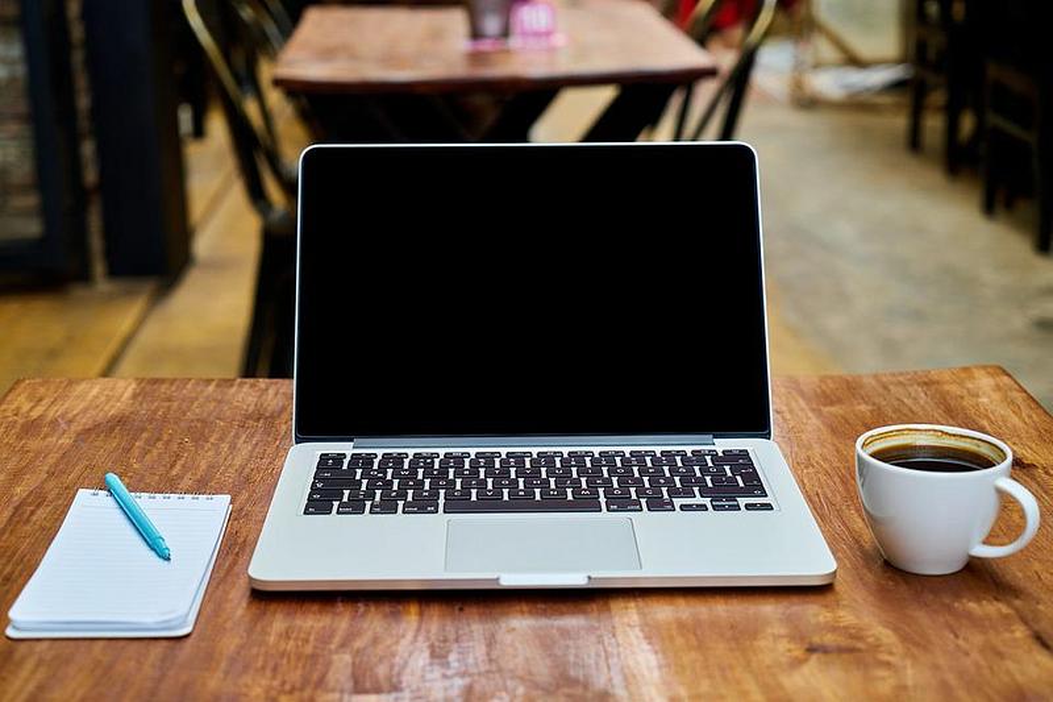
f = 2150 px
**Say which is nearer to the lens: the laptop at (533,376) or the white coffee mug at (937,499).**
The white coffee mug

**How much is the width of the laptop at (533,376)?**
Approx. 0.30m

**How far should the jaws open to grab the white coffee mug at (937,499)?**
Approx. 0.11m

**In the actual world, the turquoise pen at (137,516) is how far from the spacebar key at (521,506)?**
Approx. 0.23m

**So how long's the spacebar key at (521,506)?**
Approx. 0.09m

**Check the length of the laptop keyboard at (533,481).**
Approx. 0.27m

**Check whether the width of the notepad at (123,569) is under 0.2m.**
Yes

